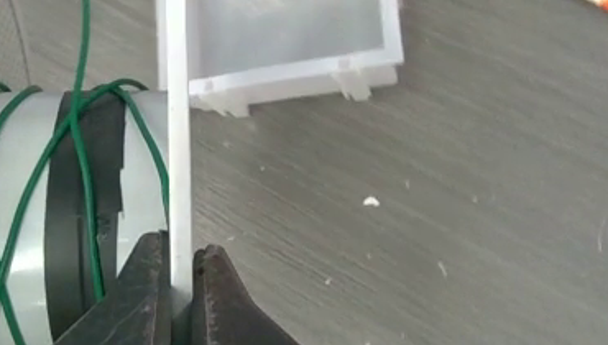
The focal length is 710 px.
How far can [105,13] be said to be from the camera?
0.585m

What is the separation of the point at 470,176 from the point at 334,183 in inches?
3.62

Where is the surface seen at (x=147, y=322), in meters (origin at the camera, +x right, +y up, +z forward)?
(-0.022, -0.021, 0.096)

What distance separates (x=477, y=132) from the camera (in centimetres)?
50.2

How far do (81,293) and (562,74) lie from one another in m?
0.410

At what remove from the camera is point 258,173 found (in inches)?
20.89

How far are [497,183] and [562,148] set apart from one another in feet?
0.151

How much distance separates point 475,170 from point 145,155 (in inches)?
14.30

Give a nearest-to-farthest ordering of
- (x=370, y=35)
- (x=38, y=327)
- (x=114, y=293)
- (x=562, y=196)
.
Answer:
(x=114, y=293)
(x=38, y=327)
(x=562, y=196)
(x=370, y=35)

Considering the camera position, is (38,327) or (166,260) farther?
(38,327)

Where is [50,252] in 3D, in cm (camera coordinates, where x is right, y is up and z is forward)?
(-6.0, -1.9, 16.1)

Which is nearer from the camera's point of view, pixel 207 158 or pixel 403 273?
pixel 403 273

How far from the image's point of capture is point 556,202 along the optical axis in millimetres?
484

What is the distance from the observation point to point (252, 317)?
0.100 meters

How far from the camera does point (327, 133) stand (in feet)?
1.721

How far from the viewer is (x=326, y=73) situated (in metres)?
0.452

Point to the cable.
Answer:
[84, 18]

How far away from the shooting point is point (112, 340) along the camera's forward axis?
3.51 inches
